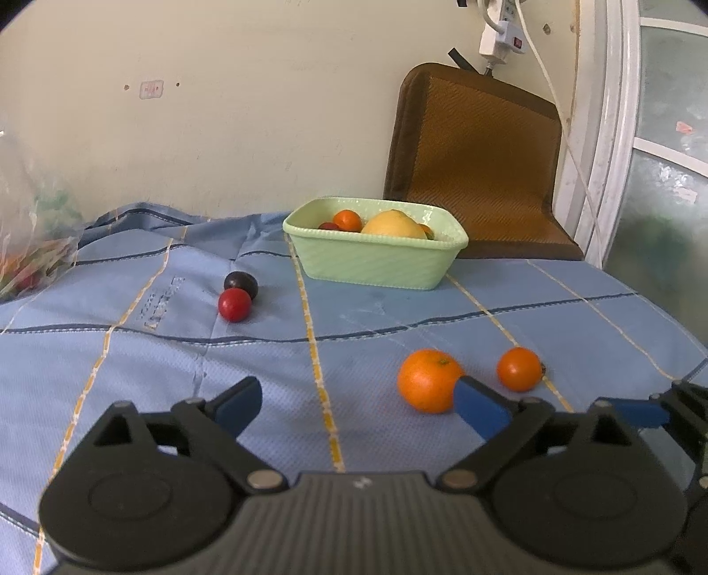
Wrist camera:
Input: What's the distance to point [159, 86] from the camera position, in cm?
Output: 29.8 cm
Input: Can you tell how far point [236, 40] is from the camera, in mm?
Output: 301 mm
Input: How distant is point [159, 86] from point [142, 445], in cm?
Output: 44.8 cm
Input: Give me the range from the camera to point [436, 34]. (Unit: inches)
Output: 14.4 in
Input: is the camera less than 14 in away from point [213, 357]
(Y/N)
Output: Y
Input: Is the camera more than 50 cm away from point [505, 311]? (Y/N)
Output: N
